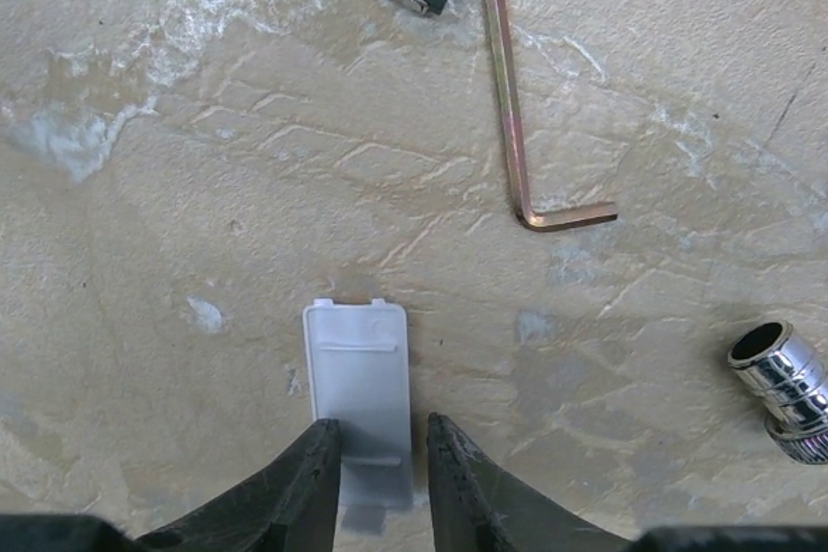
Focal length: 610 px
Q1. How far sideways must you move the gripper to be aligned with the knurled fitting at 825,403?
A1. Right: 0.096 m

